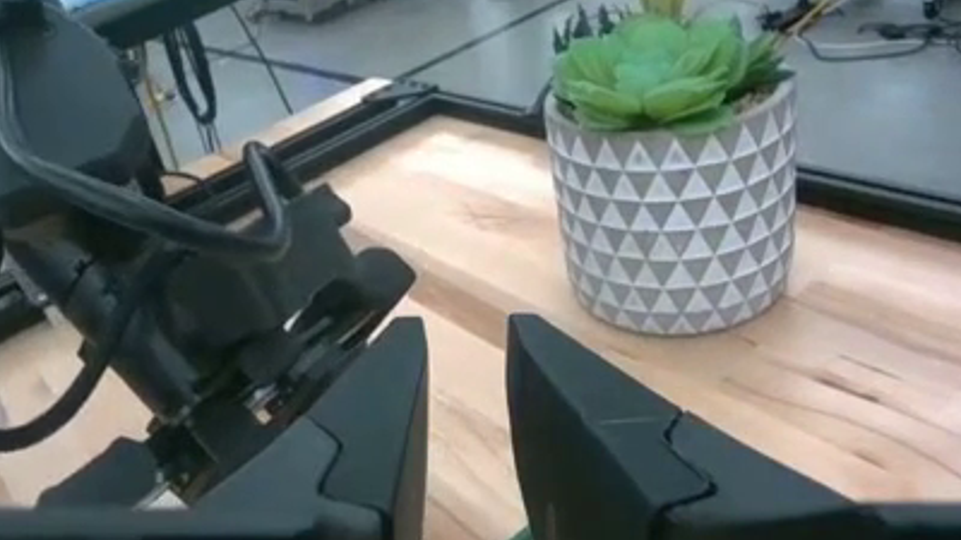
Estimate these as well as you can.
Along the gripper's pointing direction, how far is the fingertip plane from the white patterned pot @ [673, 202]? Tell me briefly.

Approximately 27.5 cm.

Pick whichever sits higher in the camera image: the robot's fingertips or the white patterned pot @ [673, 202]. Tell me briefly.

In the camera image, the white patterned pot @ [673, 202] appears higher than the robot's fingertips.

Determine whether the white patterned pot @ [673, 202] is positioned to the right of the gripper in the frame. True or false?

true

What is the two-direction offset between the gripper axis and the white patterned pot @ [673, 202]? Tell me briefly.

Go 13.1 cm to the right and 8.1 cm down.

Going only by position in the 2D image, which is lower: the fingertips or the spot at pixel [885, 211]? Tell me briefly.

The fingertips are lower in the 2D image.

